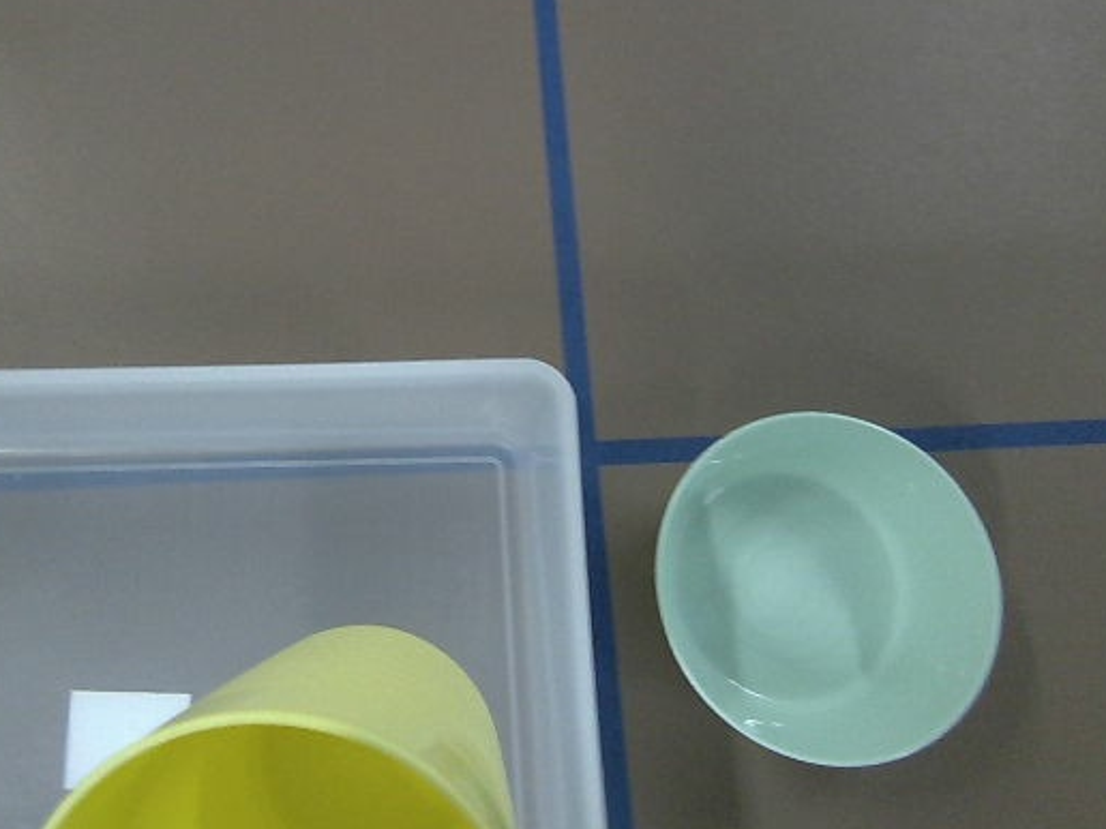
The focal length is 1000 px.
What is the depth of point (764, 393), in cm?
38.1
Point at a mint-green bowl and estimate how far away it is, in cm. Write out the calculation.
Pixel: (828, 585)
Edge pixels: (829, 414), (829, 763)
Apparent size = 763 - 414 = 349 px
True size ≈ 12.1 cm
Depth = focal length · true size / apparent size = 1000 · 12.1 / 349 = 34.7 cm
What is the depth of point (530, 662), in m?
0.364
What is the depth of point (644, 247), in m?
0.391
